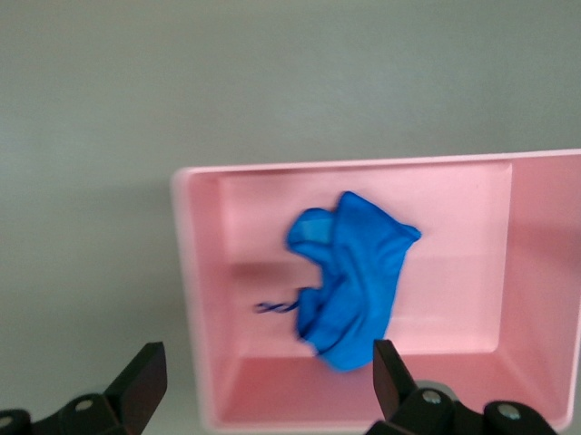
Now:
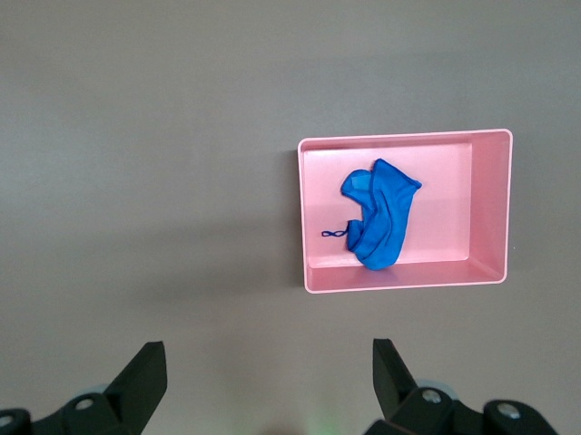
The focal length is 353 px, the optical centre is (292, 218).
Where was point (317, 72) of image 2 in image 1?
[238, 37]
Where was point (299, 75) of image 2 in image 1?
[207, 44]
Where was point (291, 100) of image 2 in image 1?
[196, 88]
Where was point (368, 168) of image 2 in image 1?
[329, 205]
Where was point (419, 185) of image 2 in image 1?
[418, 235]
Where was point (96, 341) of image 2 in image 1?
out of view
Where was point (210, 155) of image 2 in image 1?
[70, 181]
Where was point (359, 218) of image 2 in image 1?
[317, 285]
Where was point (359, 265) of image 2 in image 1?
[318, 355]
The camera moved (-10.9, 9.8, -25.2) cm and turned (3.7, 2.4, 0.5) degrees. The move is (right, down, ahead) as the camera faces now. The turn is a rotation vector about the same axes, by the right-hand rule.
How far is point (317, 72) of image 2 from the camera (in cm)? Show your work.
Match in image 1: (238, 37)
Lens distortion: small
Corrected for the turn = (238, 37) rotated by (-3.7, -2.4, -0.5) degrees = (223, 64)
Parallax in x = 223 - 317 = -94 px
Pixels from centre = 223 - 292 = -69 px
Depth = (focal length * move right - pixels from centre * move ahead) / parallax = (353 * (-10.9) - (-69) * (-25.2)) / (-94) = (-3847.7 - 1738.8) / (-94) = -5586.5 / (-94) = 59.4 cm
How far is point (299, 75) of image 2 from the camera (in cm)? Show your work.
Match in image 1: (207, 44)
Lens distortion: small
Corrected for the turn = (207, 44) rotated by (-3.7, -2.4, -0.5) degrees = (193, 71)
Parallax in x = 193 - 299 = -106 px
Pixels from centre = 193 - 292 = -99 px
Depth = (focal length * move right - pixels from centre * move ahead) / parallax = (353 * (-10.9) - (-99) * (-25.2)) / (-106) = (-3847.7 - 2494.8) / (-106) = -6342.5 / (-106) = 59.8 cm
